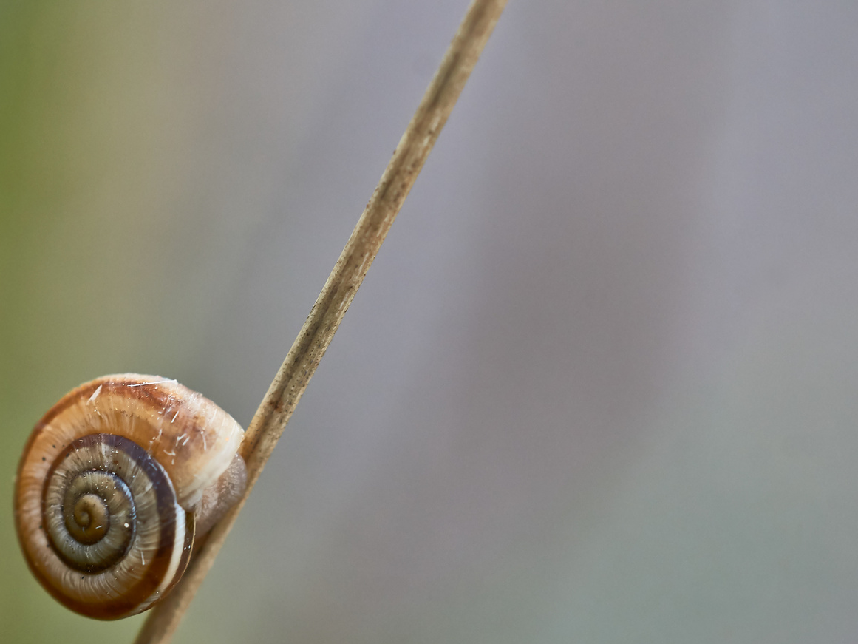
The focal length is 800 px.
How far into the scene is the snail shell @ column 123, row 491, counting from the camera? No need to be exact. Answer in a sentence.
In camera coordinates, the snail shell @ column 123, row 491 has a depth of 4 centimeters.

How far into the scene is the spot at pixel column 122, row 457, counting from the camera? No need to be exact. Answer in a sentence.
In camera coordinates, the spot at pixel column 122, row 457 has a depth of 4 centimeters.

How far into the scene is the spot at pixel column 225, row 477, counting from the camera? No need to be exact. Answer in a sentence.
In camera coordinates, the spot at pixel column 225, row 477 has a depth of 4 centimeters.

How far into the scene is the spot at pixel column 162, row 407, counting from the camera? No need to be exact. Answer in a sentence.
In camera coordinates, the spot at pixel column 162, row 407 has a depth of 4 centimeters.

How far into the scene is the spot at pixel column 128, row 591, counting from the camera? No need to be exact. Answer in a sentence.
In camera coordinates, the spot at pixel column 128, row 591 has a depth of 4 centimeters.

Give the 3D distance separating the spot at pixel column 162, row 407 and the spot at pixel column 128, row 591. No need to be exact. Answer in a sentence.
The real-world distance between the spot at pixel column 162, row 407 and the spot at pixel column 128, row 591 is approximately 1 centimeter.

